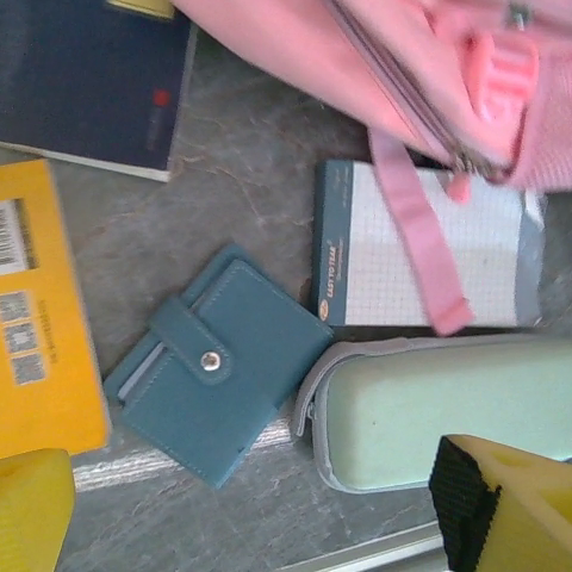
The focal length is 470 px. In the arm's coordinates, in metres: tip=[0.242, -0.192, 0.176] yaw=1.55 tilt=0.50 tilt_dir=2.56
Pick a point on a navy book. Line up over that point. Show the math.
Navy book: at (70, 80)
Going straight down, the gripper lands at: (173, 347)
Error right in the image ≈ -0.046 m
Error up in the image ≈ 0.131 m
Image right, in the arm's axes = (cos(yaw), sin(yaw)) = (cos(1.55), sin(1.55)) = (0.021, 1.000)
Image up, in the arm's axes = (-sin(yaw), cos(yaw)) = (-1.000, 0.021)
Move = error right · image right + error up · image up = -0.046 · (0.021, 1.000) + 0.131 · (-1.000, 0.021) = (-0.132, -0.043) m
Goal = tip + move = (0.242, -0.192) + (-0.132, -0.043) = (0.110, -0.235) m
Distance to move = √((-0.132)² + (-0.043)²) = 0.139 m
Lined up already (within 0.02 m)? 0.139 ≥ 0.02, so no
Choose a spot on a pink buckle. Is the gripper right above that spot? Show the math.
Pink buckle: at (503, 58)
Going straight down, the gripper lands at: (173, 347)
Error right in the image ≈ 0.143 m
Error up in the image ≈ 0.131 m
Image right, in the arm's axes = (cos(yaw), sin(yaw)) = (cos(1.55), sin(1.55)) = (0.021, 1.000)
Image up, in the arm's axes = (-sin(yaw), cos(yaw)) = (-1.000, 0.021)
Move = error right · image right + error up · image up = 0.143 · (0.021, 1.000) + 0.131 · (-1.000, 0.021) = (-0.128, 0.146) m
Goal = tip + move = (0.242, -0.192) + (-0.128, 0.146) = (0.114, -0.046) m
Distance to move = √((-0.128)² + 0.146²) = 0.194 m
Lined up (within 0.02 m)? 0.194 ≥ 0.02, so no
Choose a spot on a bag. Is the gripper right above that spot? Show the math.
Bag: at (513, 92)
Going straight down, the gripper lands at: (173, 347)
Error right in the image ≈ 0.152 m
Error up in the image ≈ 0.118 m
Image right, in the arm's axes = (cos(yaw), sin(yaw)) = (cos(1.55), sin(1.55)) = (0.021, 1.000)
Image up, in the arm's axes = (-sin(yaw), cos(yaw)) = (-1.000, 0.021)
Move = error right · image right + error up · image up = 0.152 · (0.021, 1.000) + 0.118 · (-1.000, 0.021) = (-0.115, 0.154) m
Goal = tip + move = (0.242, -0.192) + (-0.115, 0.154) = (0.127, -0.038) m
Distance to move = √((-0.115)² + 0.154²) = 0.192 m
Lined up (within 0.02 m)? 0.192 ≥ 0.02, so no
